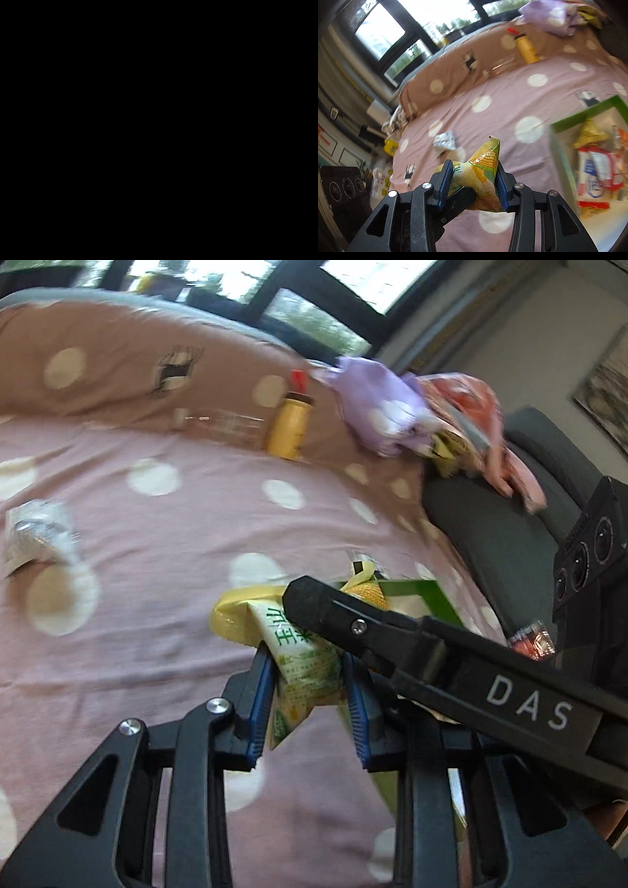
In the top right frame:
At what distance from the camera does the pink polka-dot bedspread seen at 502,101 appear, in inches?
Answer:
13.5 in
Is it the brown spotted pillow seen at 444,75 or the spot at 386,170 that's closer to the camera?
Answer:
The brown spotted pillow seen at 444,75
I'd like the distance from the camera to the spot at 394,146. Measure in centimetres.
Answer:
81.9 cm
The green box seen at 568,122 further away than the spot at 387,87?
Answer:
No
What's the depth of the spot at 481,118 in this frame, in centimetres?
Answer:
34.5 cm
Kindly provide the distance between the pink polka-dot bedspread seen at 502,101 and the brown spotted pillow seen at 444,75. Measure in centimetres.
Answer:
32.7 cm
